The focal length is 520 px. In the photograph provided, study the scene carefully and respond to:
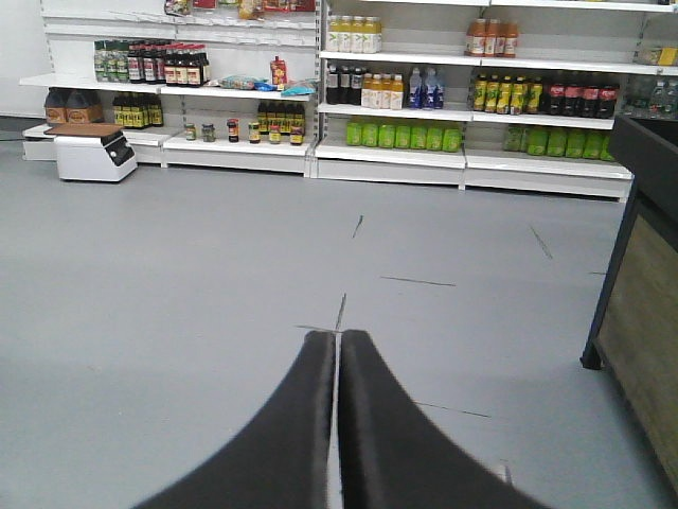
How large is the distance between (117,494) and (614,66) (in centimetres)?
299.6

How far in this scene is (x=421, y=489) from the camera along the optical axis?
6.2 centimetres

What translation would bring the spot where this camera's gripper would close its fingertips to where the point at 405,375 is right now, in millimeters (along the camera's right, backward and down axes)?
(206, -1438, 375)

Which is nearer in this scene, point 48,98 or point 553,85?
point 553,85

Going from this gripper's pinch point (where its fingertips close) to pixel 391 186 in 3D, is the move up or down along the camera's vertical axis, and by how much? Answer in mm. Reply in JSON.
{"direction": "up", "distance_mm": 350}

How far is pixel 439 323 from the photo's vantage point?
71.42 inches

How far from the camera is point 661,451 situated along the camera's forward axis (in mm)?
1135

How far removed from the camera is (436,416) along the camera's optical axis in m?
1.414

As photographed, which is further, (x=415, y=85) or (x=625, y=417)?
(x=415, y=85)

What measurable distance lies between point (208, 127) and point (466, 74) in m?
1.639

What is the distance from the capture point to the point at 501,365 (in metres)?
1.620

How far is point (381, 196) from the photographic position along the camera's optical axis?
9.738ft

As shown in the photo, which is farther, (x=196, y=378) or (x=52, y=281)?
(x=52, y=281)

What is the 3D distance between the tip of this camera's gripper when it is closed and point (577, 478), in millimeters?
1371

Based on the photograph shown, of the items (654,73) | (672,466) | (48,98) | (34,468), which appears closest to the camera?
(672,466)

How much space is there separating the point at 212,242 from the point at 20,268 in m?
0.740

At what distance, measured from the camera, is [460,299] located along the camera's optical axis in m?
1.966

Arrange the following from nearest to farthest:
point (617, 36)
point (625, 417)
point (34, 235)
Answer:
1. point (625, 417)
2. point (34, 235)
3. point (617, 36)

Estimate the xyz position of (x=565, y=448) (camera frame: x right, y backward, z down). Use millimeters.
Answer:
(577, -1329, 525)

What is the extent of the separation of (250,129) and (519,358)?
220.7 cm

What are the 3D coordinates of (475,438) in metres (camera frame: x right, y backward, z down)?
(0.356, -1.349, 0.509)

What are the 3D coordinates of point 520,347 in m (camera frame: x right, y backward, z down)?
(0.600, -1.708, 0.350)

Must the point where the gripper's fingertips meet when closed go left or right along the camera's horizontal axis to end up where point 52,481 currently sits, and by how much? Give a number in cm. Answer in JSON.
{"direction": "left", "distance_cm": 63.9}

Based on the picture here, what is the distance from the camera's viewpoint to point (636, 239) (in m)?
1.372

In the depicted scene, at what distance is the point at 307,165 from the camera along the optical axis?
10.527 feet

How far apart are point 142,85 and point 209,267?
5.511 ft

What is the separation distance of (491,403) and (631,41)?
2608 millimetres
